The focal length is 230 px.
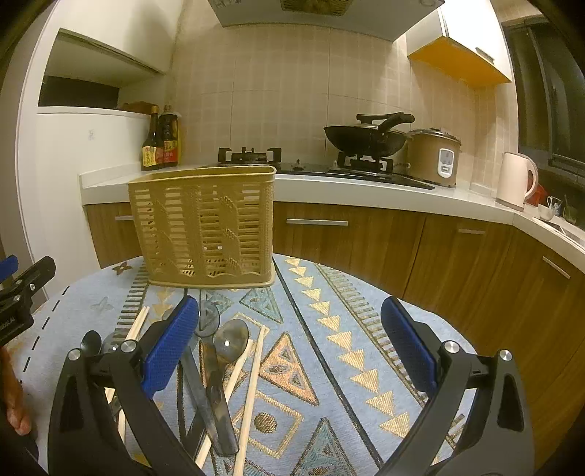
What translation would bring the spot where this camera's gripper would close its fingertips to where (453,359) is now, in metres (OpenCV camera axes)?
(0.054, 0.005, -0.076)

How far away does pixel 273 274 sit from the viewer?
312 millimetres

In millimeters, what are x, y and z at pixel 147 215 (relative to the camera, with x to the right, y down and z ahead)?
(-176, -28, 233)

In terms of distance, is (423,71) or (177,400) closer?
(177,400)

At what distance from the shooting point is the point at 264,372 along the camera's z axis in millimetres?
174

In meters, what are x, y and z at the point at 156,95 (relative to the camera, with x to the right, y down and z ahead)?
(-0.685, -0.728, 0.816)

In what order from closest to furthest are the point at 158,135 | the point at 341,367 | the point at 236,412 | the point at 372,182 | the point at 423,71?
1. the point at 236,412
2. the point at 341,367
3. the point at 372,182
4. the point at 158,135
5. the point at 423,71

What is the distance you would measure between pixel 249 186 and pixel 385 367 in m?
0.23

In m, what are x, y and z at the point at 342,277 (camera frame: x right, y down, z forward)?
(0.073, 0.055, 0.315)

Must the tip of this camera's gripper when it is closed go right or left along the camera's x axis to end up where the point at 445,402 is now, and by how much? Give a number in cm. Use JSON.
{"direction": "right", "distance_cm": 4.2}

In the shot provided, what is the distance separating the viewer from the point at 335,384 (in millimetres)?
163

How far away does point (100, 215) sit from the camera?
482mm

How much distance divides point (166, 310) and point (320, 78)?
1.09m

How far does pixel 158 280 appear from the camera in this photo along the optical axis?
0.27 meters

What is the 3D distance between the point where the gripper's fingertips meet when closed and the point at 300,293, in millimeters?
157

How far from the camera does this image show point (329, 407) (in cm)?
14.2

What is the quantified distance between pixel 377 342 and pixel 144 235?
30.4cm

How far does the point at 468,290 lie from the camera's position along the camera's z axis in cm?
64.2

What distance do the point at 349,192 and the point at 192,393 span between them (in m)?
0.46

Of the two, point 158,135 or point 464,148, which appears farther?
point 464,148

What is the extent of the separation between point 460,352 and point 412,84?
1305 millimetres

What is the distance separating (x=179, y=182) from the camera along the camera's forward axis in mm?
219

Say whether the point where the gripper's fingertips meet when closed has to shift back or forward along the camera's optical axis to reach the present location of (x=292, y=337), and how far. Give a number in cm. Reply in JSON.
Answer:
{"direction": "forward", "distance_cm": 8.4}

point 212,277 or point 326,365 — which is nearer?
point 326,365

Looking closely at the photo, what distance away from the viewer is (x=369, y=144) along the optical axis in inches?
25.98

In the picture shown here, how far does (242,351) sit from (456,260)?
706mm

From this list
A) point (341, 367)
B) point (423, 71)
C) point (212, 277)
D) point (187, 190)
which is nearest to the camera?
point (341, 367)
